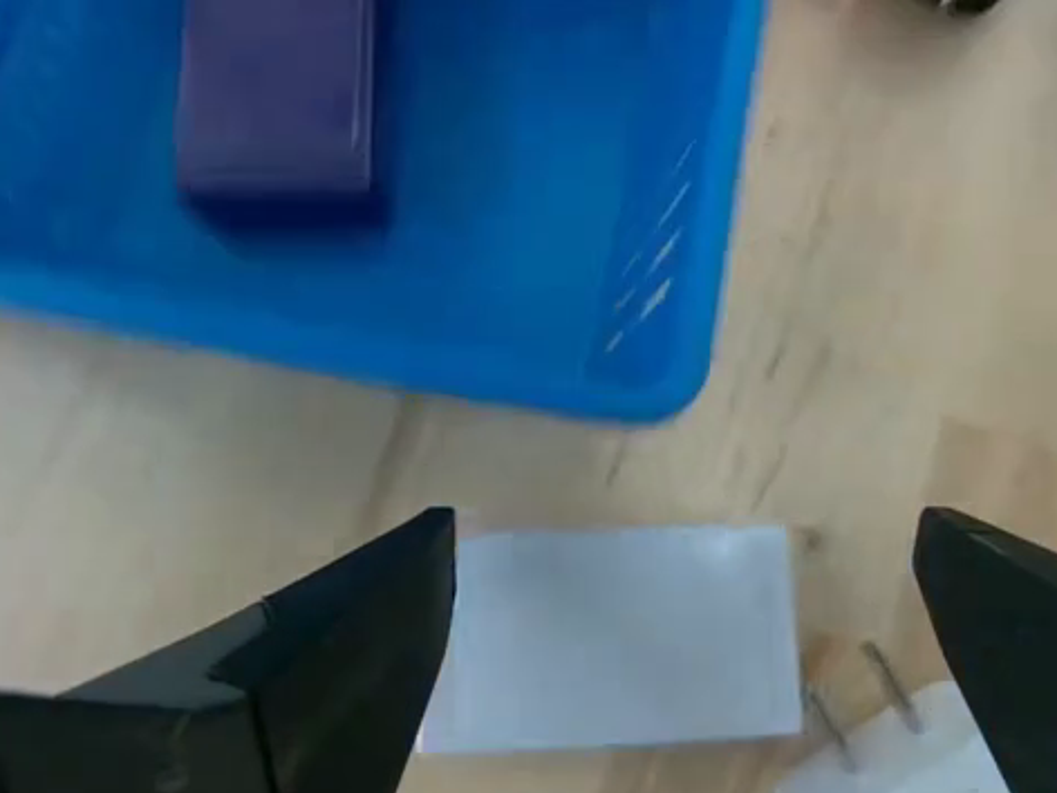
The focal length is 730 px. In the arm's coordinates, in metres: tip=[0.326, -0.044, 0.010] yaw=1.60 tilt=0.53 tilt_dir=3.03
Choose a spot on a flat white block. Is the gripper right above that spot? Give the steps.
Flat white block: at (610, 657)
Where the gripper would land: (668, 537)
Gap right in the image ~ -0.012 m
Gap up in the image ~ -0.021 m
Image right, in the arm's axes = (cos(yaw), sin(yaw)) = (cos(1.60), sin(1.60)) = (-0.029, 1.000)
Image up, in the arm's axes = (-sin(yaw), cos(yaw)) = (-1.000, -0.029)
Move = gap right * image right + gap up * image up = -0.012 * (-0.029, 1.000) + (-0.021) * (-1.000, -0.029) = (0.021, -0.011) m
Target = tip + move = (0.326, -0.044) + (0.021, -0.011) = (0.347, -0.055) m
Distance to move = sqrt(0.021**2 + (-0.011)**2) = 0.024 m
Lined up (within 0.02 m)? 0.024 >= 0.02, so no
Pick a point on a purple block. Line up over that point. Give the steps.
Purple block: at (272, 101)
Where the gripper would land: (668, 537)
Gap right in the image ~ -0.073 m
Gap up in the image ~ 0.076 m
Image right, in the arm's axes = (cos(yaw), sin(yaw)) = (cos(1.60), sin(1.60)) = (-0.029, 1.000)
Image up, in the arm's axes = (-sin(yaw), cos(yaw)) = (-1.000, -0.029)
Move = gap right * image right + gap up * image up = -0.073 * (-0.029, 1.000) + 0.076 * (-1.000, -0.029) = (-0.074, -0.075) m
Target = tip + move = (0.326, -0.044) + (-0.074, -0.075) = (0.252, -0.119) m
Distance to move = sqrt((-0.074)**2 + (-0.075)**2) = 0.105 m
Lined up before moving (within 0.02 m)? 0.105 >= 0.02, so no
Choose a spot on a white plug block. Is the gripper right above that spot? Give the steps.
White plug block: at (887, 751)
Where the gripper would land: (668, 537)
Gap right in the image ~ 0.035 m
Gap up in the image ~ -0.035 m
Image right, in the arm's axes = (cos(yaw), sin(yaw)) = (cos(1.60), sin(1.60)) = (-0.029, 1.000)
Image up, in the arm's axes = (-sin(yaw), cos(yaw)) = (-1.000, -0.029)
Move = gap right * image right + gap up * image up = 0.035 * (-0.029, 1.000) + (-0.035) * (-1.000, -0.029) = (0.034, 0.036) m
Target = tip + move = (0.326, -0.044) + (0.034, 0.036) = (0.360, -0.008) m
Distance to move = sqrt(0.034**2 + 0.036**2) = 0.050 m
Lined up (within 0.02 m)? 0.050 >= 0.02, so no
